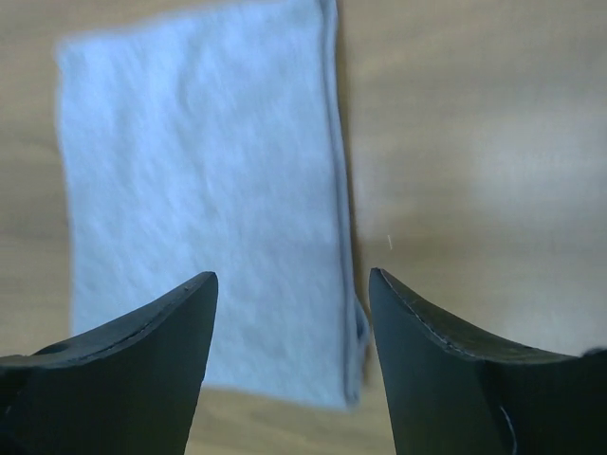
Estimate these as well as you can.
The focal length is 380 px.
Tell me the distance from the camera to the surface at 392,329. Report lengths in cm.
approximately 11.4 centimetres
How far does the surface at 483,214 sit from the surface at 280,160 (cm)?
approximately 11.9 centimetres
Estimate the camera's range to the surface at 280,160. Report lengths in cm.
approximately 23.0 centimetres
